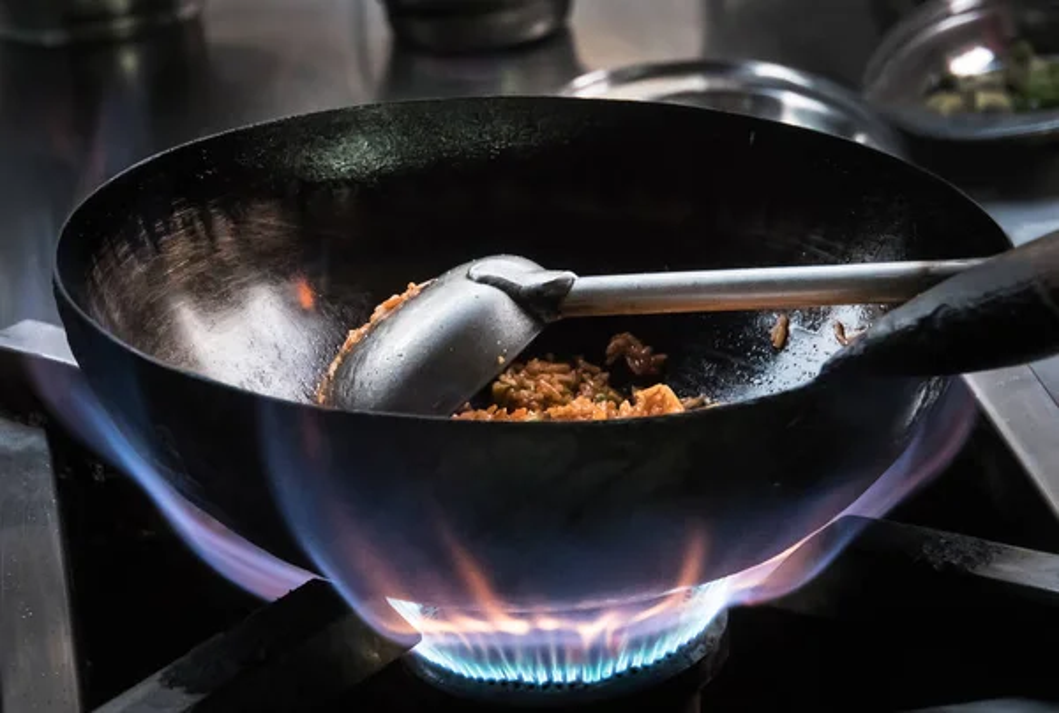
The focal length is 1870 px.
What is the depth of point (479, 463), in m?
0.582
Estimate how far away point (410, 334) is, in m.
0.738
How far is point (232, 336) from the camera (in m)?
0.790
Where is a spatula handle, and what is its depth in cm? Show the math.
Position in the image: (754, 288)
Edges: (563, 299), (976, 263)
Size in pixels = sqrt((976 - 563)**2 + (299 - 263)**2) = 415 px
Real size ~ 15.6 cm
Depth = focal length * real size / size in pixels = 1870 * 15.6 / 415 = 70.3 cm
